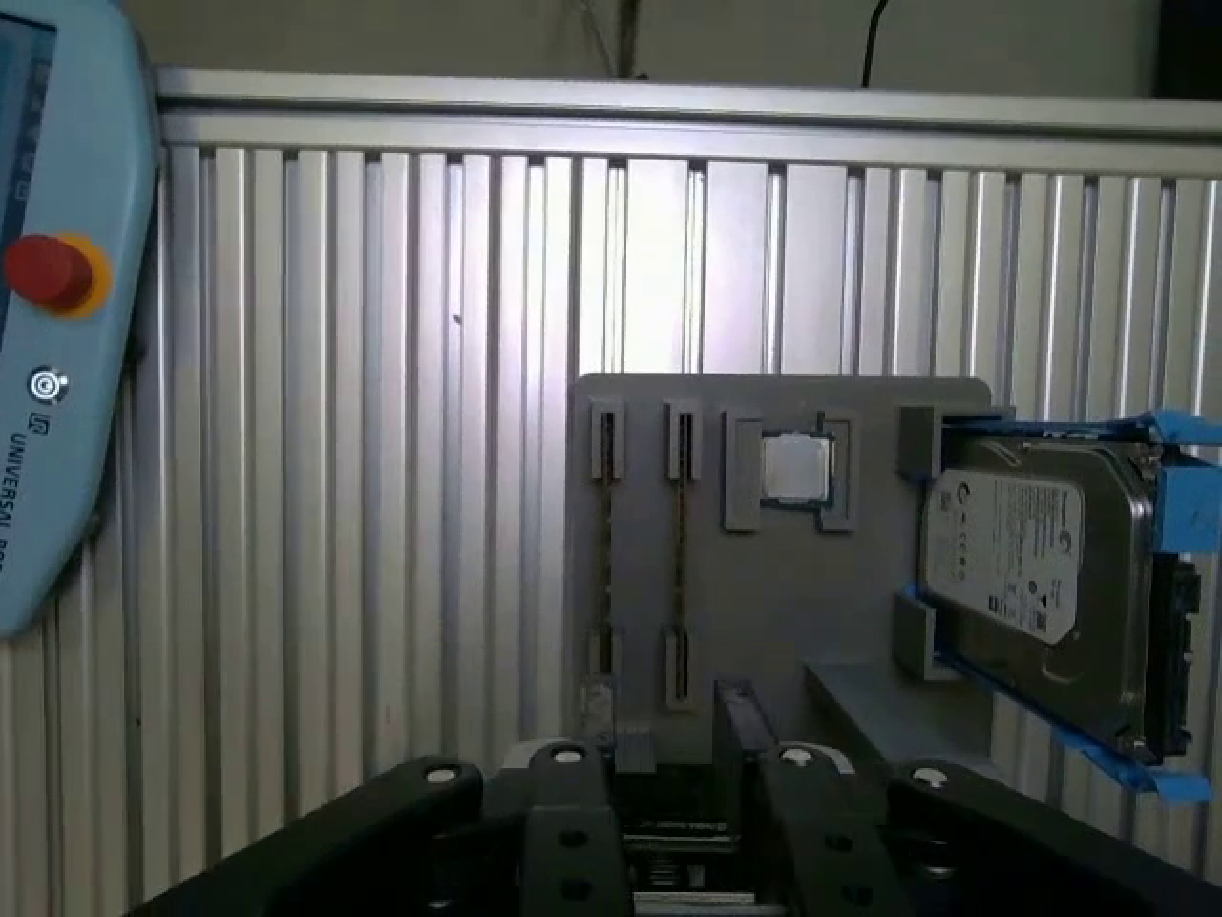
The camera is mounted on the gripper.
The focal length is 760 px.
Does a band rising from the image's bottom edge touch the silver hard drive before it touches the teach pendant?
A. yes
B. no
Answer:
A
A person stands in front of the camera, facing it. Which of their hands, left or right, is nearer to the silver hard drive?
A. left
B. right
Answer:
A
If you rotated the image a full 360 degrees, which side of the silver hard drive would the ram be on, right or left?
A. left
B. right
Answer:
A
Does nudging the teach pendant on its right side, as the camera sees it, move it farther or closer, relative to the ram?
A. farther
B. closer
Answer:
A
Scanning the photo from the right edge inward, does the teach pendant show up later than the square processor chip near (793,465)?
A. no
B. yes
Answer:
B
